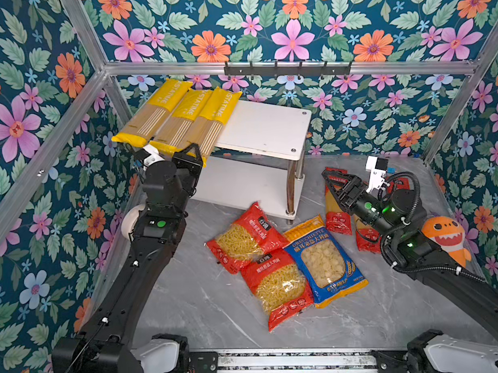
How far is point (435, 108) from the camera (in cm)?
108.4
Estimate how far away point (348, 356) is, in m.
0.78
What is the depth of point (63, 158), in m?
0.81
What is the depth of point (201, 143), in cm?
74.7
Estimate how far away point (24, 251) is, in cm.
69.2
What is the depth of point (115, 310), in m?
0.44
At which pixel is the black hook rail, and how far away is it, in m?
(344, 70), 0.937 m
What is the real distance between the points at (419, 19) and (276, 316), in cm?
92.3
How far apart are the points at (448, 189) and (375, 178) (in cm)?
64.1
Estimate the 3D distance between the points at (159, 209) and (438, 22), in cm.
91.3
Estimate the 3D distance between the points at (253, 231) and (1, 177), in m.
0.63
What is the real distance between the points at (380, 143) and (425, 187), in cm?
24.4
